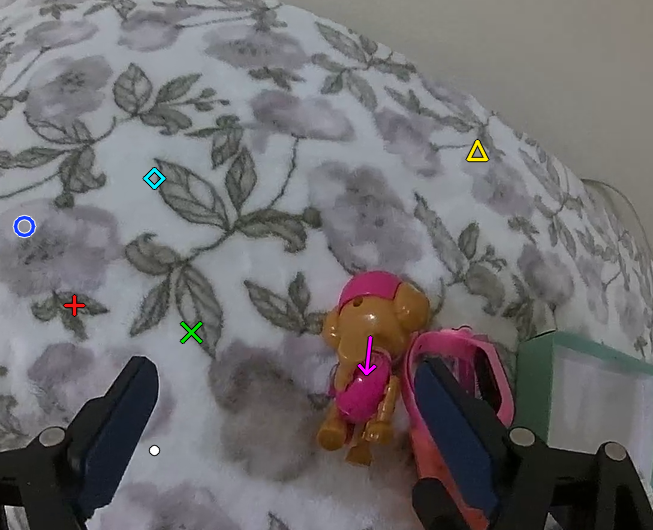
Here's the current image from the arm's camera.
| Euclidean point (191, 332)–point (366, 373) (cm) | 7.6 |
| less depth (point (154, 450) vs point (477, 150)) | point (154, 450) |
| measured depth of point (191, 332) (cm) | 15.0 |
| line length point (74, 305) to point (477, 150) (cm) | 29.0 |
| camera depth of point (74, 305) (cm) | 13.5 |
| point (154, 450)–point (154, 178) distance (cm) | 13.1 |
